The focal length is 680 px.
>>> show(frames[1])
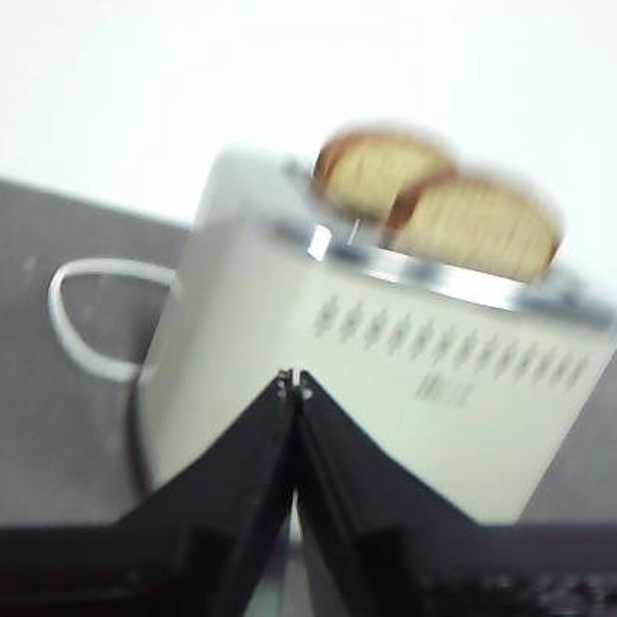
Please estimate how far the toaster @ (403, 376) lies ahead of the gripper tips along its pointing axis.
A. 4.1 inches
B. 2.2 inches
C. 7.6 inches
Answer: C. 7.6 inches
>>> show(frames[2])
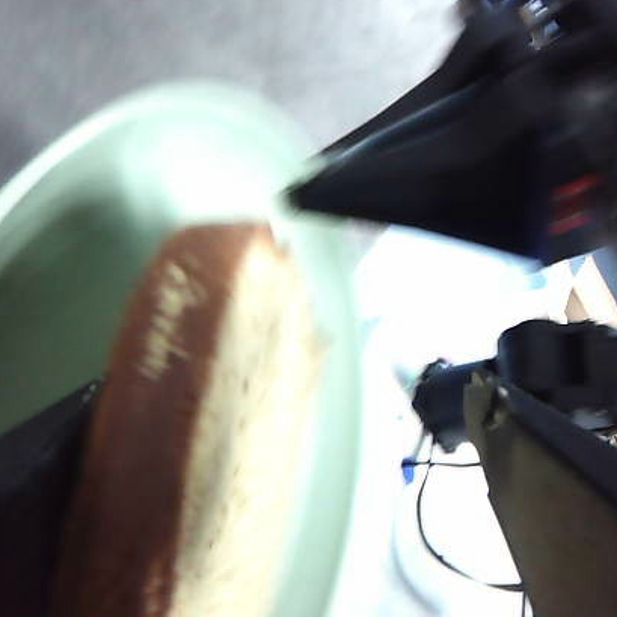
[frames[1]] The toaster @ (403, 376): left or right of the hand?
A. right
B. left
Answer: A. right
